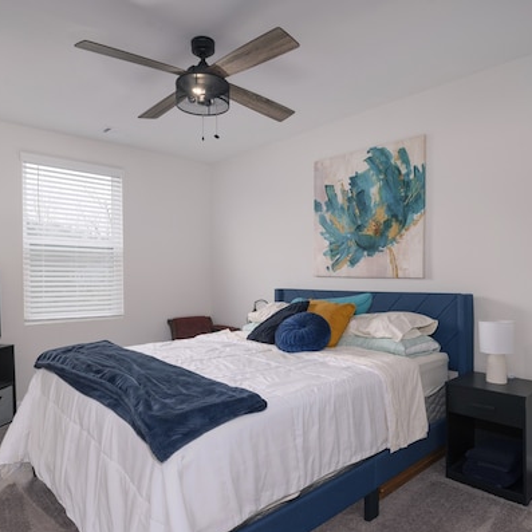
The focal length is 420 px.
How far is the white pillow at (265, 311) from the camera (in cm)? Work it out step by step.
Endpoints: (249, 322), (281, 301)
Actual size ≈ 35.2 cm
Size in the image = √((281 − 249)² + (322 − 301)²) = 38 px
Distance = focal length × actual size / size in the image = 420 × 35.2 / 38 = 389.1 cm
